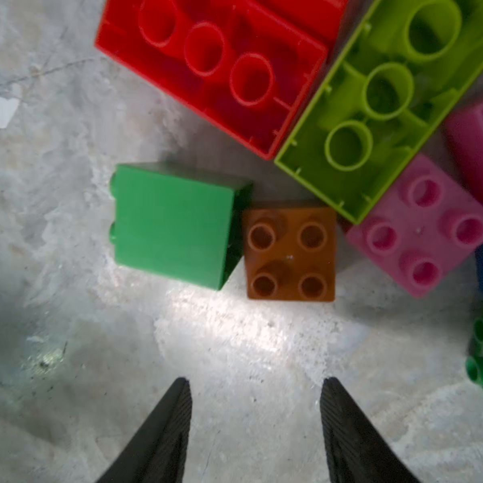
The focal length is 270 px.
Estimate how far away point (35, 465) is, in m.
0.181
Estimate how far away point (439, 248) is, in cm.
8.5
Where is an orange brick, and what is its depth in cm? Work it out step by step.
Pixel: (291, 252)
Opposite edges: (243, 251), (336, 251)
Size in pixels = 336 − 243 = 93 px
Physical size ≈ 3.1 cm
Depth = focal length × physical size ÷ size in pixels = 270 × 3.1 ÷ 93 = 9.0 cm
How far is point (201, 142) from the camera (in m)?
0.110
